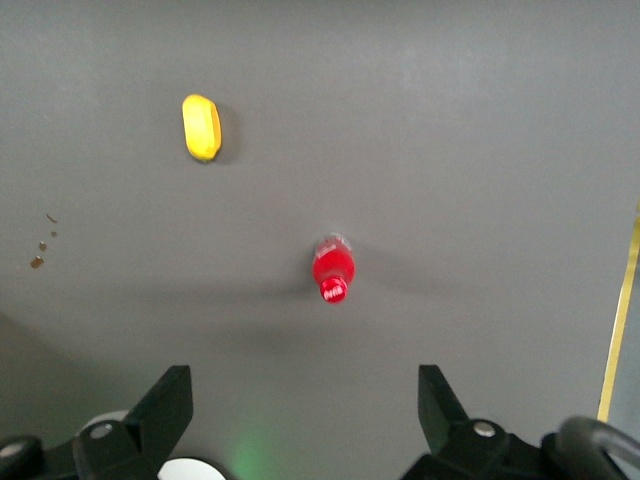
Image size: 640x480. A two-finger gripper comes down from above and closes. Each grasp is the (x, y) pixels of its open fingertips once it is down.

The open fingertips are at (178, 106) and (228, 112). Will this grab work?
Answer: Yes

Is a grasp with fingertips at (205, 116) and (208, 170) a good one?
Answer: No

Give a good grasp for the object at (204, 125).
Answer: [[183, 130], [227, 122]]

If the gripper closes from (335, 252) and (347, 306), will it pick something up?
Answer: Yes

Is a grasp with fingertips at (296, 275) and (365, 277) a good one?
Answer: Yes

